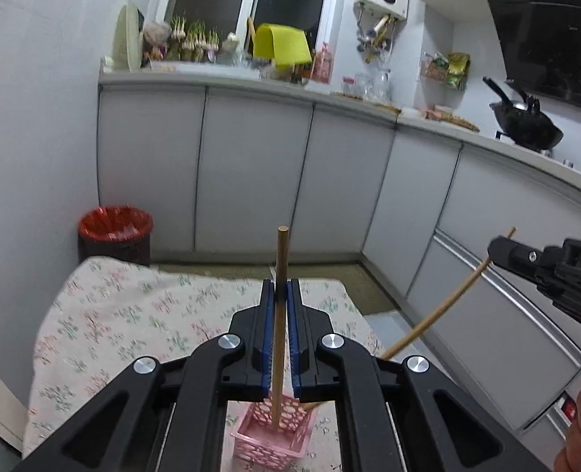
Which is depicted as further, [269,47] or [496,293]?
[269,47]

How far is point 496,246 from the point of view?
151 mm

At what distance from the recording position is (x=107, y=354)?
337 mm

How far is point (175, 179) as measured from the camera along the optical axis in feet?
3.04

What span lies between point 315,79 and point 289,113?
27.38 inches

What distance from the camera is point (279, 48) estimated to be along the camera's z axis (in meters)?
0.99

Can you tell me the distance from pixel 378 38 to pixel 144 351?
6.075 ft

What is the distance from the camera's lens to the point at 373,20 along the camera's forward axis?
1243 millimetres

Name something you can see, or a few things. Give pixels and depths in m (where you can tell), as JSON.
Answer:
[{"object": "pink perforated basket", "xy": [272, 437]}, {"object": "red-lined bin", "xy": [115, 227], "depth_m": 0.812}, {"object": "floral tablecloth", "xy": [122, 318], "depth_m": 0.410}, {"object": "wooden chopstick", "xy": [280, 256]}, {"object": "wok", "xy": [523, 125]}]

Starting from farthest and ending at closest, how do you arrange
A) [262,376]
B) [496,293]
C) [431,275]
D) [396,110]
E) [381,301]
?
1. [396,110]
2. [381,301]
3. [431,275]
4. [496,293]
5. [262,376]

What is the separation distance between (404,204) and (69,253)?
124.3 cm

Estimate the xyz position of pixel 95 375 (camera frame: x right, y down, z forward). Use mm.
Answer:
(-293, 218, 295)

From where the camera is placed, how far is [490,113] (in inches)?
41.34

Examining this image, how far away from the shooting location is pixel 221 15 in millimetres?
1157

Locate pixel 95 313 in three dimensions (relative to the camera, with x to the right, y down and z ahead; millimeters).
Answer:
(-346, 144, 382)

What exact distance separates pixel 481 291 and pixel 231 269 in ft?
3.22

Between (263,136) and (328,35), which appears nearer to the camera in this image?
(263,136)

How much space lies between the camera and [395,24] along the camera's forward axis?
1.28 meters
